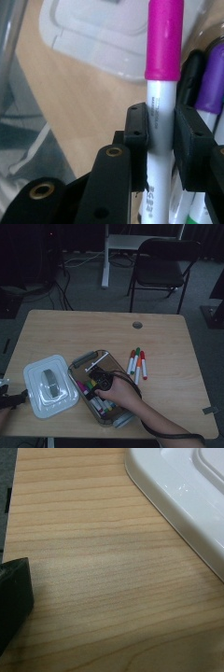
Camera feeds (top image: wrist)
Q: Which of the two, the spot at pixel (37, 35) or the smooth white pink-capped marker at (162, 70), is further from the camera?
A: the spot at pixel (37, 35)
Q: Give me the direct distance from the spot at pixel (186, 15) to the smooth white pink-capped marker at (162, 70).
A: roughly 3.5 inches
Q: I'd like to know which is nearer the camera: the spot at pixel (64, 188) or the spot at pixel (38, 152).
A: the spot at pixel (64, 188)
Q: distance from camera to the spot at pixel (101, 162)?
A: roughly 2.6 inches
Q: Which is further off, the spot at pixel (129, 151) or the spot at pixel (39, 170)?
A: the spot at pixel (39, 170)
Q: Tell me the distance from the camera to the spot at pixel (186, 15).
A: roughly 5.9 inches
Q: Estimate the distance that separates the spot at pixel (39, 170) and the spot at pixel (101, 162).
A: roughly 7.6 inches
